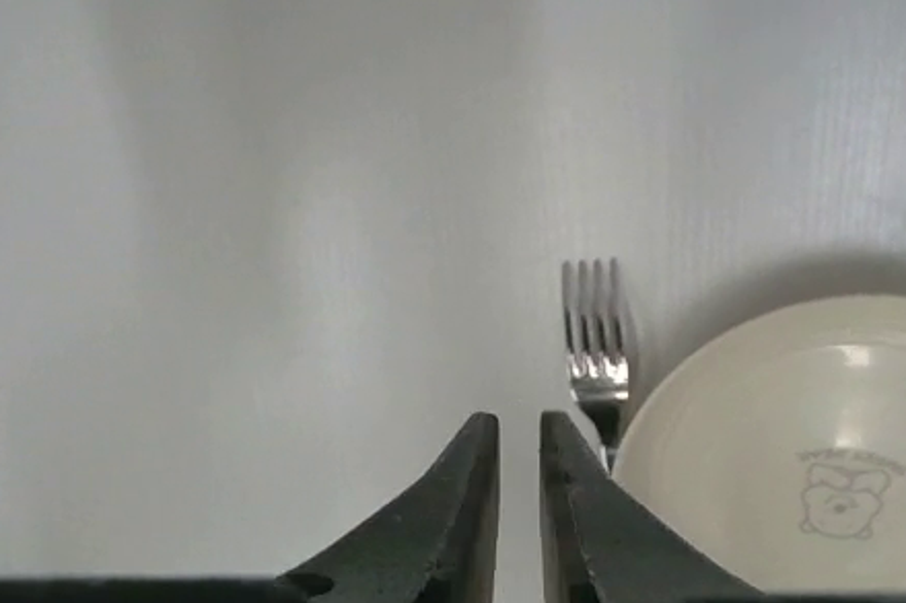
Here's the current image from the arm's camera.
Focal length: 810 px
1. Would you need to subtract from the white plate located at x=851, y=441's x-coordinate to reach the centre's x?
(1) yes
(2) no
(1) yes
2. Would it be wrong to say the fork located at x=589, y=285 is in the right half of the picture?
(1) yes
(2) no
(2) no
